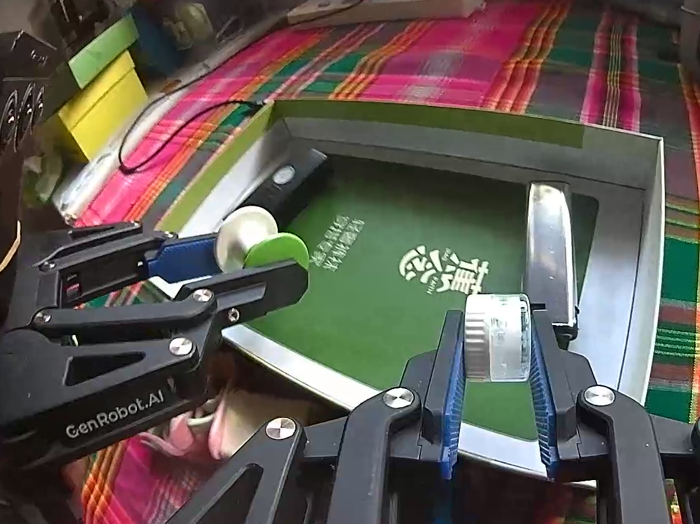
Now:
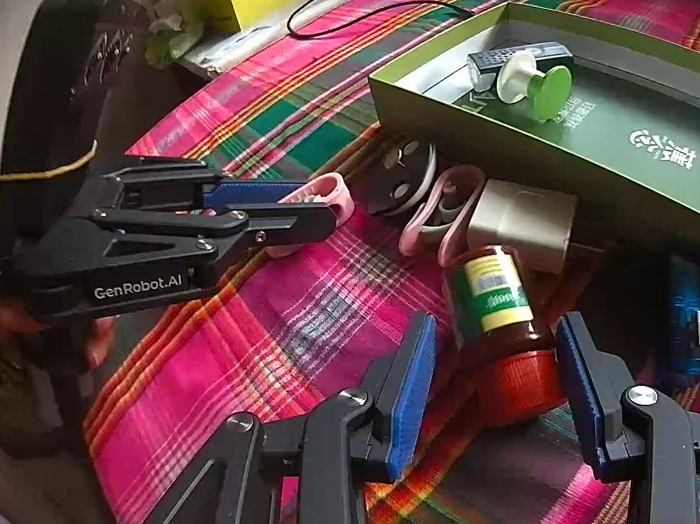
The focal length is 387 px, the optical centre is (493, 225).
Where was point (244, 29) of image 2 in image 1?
[92, 160]
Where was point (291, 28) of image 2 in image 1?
[122, 158]
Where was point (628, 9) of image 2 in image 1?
[442, 42]
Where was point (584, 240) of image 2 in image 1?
hidden
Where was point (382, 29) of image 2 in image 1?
[187, 149]
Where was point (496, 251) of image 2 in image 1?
hidden
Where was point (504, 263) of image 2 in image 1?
hidden
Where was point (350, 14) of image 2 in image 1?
[167, 130]
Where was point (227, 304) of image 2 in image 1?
[111, 504]
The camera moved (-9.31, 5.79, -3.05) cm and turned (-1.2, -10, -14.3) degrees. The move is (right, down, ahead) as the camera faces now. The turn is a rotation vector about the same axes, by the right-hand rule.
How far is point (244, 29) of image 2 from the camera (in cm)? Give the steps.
In image 1: (92, 160)
Lens distortion: too large to triangulate
Estimated depth ≈ 40.8 cm
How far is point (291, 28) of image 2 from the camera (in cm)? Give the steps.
In image 1: (122, 158)
Lens distortion: too large to triangulate
Estimated depth ≈ 37.8 cm
